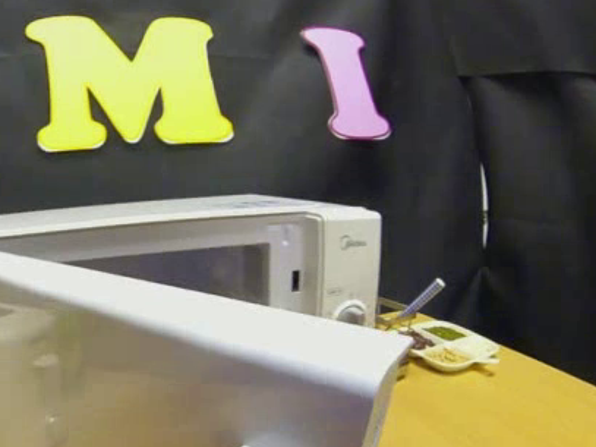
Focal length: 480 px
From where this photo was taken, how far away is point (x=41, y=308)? 172 millimetres or so.
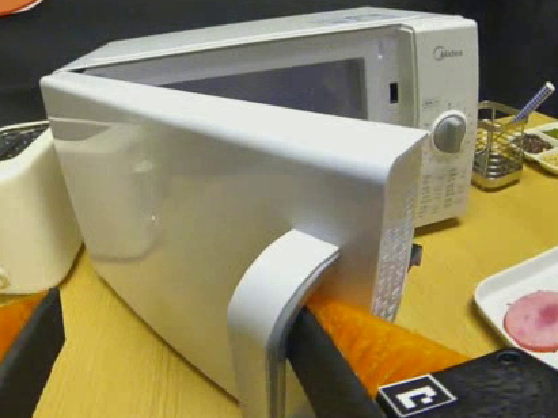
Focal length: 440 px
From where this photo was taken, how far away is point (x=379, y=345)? 119 millimetres or so.
